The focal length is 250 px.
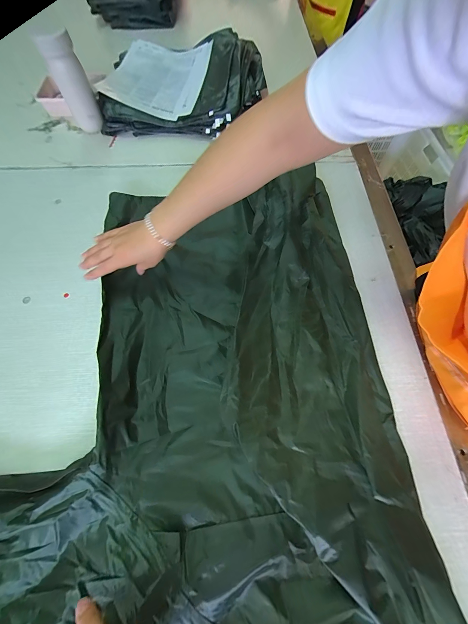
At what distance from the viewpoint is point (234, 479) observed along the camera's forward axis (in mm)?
344

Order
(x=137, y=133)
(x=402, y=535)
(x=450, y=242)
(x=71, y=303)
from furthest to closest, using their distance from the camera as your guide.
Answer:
(x=137, y=133), (x=71, y=303), (x=402, y=535), (x=450, y=242)

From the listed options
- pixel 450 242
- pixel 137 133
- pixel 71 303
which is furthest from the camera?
pixel 137 133

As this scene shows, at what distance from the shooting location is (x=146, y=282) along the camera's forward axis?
0.460 m

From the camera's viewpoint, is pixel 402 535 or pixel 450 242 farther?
pixel 402 535

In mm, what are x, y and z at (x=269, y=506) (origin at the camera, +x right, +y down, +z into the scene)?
(47, 258, 330)

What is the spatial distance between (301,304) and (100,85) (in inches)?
27.37

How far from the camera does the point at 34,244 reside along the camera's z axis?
1.661ft

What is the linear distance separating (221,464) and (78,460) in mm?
201

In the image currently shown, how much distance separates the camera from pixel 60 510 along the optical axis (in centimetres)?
30.7

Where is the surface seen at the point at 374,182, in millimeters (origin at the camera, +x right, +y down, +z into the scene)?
(326, -299, 577)

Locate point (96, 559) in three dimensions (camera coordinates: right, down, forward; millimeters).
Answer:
(-169, 304, 306)

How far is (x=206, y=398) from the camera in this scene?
384mm

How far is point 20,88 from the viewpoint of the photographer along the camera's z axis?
0.708 meters

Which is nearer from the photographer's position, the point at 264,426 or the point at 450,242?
the point at 450,242

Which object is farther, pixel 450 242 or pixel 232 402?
pixel 232 402

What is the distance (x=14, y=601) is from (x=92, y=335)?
0.325 meters

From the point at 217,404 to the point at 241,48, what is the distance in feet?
2.912

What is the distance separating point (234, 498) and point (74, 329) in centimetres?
36.8

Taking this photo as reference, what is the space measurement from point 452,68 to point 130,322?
0.449m

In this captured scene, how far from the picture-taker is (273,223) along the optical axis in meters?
0.438

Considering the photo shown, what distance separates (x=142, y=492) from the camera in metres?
0.333

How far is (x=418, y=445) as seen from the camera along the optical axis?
1.196 feet
